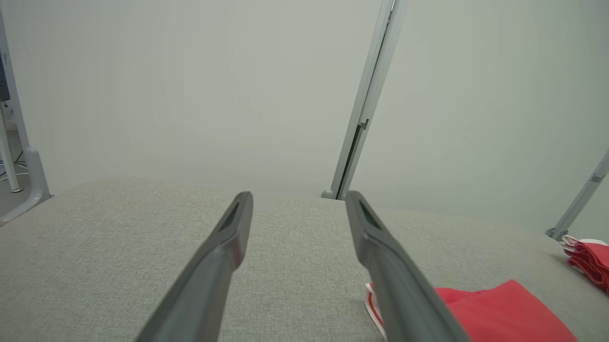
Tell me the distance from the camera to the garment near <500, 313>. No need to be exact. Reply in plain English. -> Close to 212 mm.
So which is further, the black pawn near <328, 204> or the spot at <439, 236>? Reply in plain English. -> This photo doesn't show any black pawn.
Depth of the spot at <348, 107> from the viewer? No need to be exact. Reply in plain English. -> Somewhere near 691 mm.
